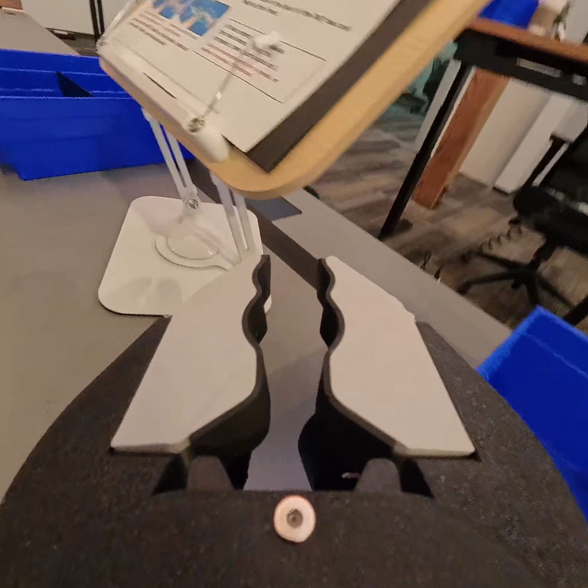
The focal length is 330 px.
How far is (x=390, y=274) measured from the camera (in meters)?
0.469

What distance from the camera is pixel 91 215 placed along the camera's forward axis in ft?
1.335

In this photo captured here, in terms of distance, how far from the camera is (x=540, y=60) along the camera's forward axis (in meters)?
1.197

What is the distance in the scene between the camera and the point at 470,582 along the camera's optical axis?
0.044 m

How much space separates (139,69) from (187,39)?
4.9cm

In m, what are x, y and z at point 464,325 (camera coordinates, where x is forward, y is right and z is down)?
(0.421, 0.216, 0.038)

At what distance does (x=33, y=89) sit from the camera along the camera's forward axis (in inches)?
20.62

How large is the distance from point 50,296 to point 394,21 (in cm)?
34.5

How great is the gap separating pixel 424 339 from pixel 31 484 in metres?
0.086

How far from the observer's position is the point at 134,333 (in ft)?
0.973

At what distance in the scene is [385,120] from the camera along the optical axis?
4800 millimetres

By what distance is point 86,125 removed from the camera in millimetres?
432

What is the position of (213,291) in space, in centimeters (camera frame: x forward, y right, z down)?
(10.3, -2.4, -0.1)

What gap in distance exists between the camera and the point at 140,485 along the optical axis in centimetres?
5.6

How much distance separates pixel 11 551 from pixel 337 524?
4.7 centimetres

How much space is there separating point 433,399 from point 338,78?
0.203 metres

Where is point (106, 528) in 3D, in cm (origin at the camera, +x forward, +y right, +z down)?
(4.8, -2.7, 3.3)
